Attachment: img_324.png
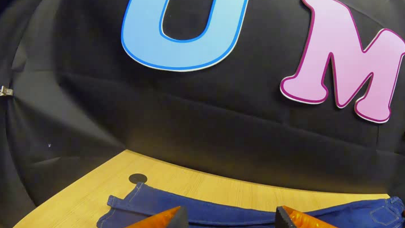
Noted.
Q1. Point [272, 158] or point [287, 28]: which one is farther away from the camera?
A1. Point [272, 158], by depth.

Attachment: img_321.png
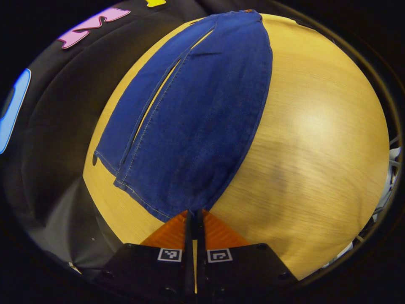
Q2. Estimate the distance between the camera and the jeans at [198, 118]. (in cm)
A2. Its depth is about 16.9 centimetres.

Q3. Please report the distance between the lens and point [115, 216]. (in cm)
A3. It's about 22.5 centimetres away.

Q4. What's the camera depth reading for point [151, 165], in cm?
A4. Close to 19.1 centimetres.

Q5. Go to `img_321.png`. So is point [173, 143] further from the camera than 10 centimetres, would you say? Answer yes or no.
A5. yes

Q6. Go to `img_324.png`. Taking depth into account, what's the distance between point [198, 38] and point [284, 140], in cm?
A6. Roughly 34.1 centimetres.

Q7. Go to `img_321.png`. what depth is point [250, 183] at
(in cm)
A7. Looks like 12.0 centimetres.

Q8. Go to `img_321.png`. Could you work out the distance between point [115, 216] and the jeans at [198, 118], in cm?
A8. Approximately 29.0 centimetres.

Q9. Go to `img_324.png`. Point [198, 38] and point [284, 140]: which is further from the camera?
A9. I think point [284, 140].

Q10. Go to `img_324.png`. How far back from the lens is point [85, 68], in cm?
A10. 46.3 centimetres.

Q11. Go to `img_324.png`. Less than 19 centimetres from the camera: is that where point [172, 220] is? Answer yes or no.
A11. yes

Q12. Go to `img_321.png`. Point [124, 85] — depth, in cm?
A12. 36.9 centimetres or so.

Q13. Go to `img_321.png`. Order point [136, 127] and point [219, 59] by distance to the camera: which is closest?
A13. That's point [219, 59].

